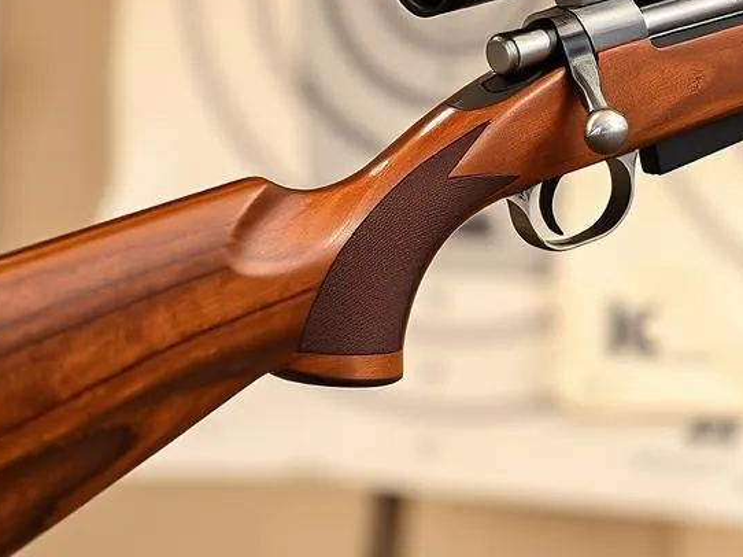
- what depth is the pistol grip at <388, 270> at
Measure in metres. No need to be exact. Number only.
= 1.02
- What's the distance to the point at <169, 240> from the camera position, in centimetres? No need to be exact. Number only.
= 96
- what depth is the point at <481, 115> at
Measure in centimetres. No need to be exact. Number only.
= 101
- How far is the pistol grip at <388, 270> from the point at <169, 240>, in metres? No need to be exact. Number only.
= 0.11
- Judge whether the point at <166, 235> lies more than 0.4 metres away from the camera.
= Yes
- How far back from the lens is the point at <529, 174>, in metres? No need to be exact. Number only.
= 1.03
